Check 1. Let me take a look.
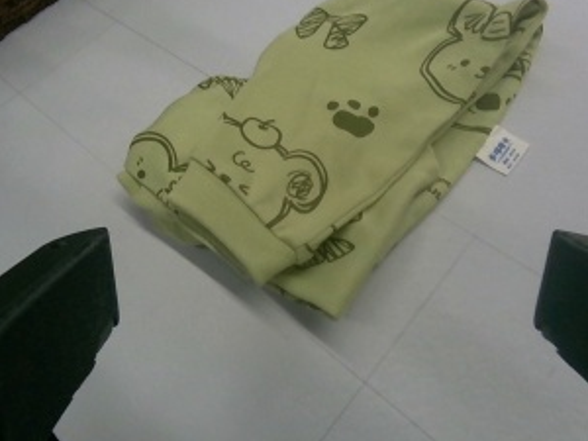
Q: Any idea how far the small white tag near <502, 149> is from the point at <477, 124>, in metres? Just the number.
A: 0.020
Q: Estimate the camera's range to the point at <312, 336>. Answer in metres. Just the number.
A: 0.201
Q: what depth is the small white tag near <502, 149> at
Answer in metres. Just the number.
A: 0.237
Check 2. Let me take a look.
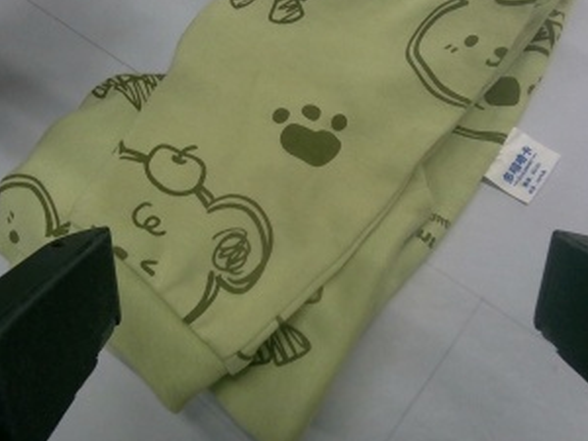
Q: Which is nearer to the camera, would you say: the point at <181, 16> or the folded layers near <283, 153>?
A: folded layers near <283, 153>
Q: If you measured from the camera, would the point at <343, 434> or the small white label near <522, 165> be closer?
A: point at <343, 434>
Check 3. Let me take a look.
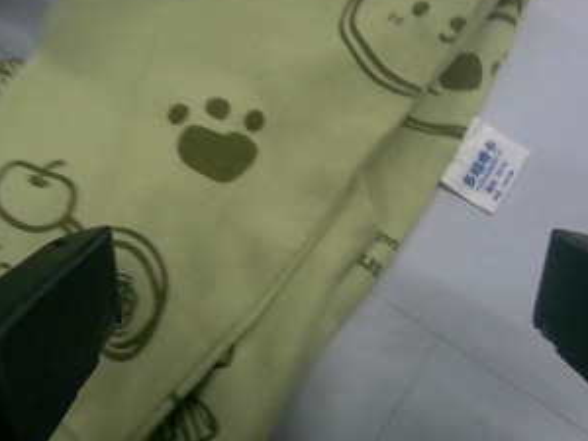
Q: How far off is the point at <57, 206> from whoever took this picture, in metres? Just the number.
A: 0.111
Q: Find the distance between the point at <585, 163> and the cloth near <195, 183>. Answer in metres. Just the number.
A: 0.123
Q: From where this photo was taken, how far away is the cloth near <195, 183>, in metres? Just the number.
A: 0.117
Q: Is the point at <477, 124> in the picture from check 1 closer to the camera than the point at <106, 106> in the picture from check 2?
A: no
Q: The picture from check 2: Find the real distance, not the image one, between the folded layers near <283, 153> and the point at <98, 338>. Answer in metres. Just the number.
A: 0.095
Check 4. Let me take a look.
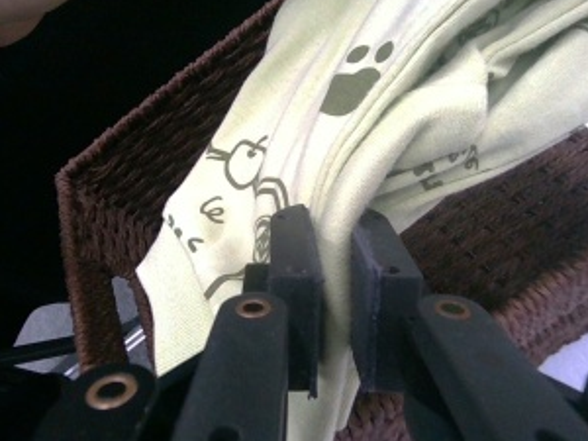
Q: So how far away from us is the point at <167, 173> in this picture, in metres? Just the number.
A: 0.344
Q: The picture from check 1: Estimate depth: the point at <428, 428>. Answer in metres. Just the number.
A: 0.179
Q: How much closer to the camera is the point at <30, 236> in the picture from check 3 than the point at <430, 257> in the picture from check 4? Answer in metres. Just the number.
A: 0.161
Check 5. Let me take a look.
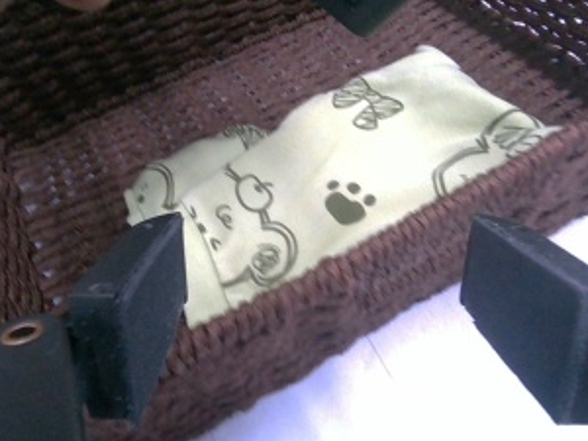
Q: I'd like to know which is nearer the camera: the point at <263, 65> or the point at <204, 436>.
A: point at <204, 436>
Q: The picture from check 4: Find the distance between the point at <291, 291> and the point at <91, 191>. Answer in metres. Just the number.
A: 0.291
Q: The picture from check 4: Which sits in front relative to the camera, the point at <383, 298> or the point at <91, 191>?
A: point at <383, 298>
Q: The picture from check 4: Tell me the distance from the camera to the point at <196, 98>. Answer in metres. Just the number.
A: 0.313
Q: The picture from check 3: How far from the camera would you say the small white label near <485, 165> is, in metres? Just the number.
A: 0.139
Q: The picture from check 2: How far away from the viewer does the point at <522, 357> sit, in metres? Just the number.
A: 0.149
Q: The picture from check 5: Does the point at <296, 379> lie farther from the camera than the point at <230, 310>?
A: yes
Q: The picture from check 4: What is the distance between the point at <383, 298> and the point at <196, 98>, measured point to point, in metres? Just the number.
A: 0.275
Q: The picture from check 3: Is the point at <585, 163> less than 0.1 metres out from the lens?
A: no
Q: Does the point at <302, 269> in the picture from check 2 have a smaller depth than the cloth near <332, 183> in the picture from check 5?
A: yes
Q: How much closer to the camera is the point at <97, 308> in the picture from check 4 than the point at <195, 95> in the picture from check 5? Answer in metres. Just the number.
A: 0.098
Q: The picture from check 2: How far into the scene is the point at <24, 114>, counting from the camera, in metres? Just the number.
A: 0.208
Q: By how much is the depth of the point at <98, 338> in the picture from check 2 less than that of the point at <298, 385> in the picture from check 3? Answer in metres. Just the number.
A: 0.046
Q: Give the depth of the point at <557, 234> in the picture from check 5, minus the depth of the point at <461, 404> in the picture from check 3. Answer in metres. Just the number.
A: 0.111
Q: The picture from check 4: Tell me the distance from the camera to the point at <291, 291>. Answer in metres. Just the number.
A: 0.075
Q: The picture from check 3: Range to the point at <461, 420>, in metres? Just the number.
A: 0.122
